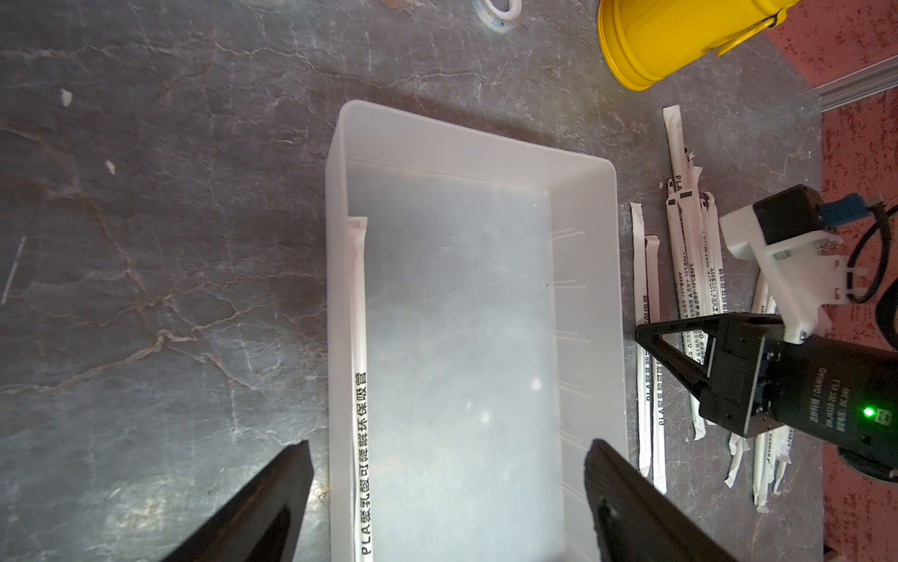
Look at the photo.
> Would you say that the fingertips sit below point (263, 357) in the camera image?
yes
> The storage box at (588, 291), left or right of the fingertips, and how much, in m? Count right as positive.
0.099
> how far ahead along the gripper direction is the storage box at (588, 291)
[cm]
12.9
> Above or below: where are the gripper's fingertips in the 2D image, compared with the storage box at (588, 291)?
below
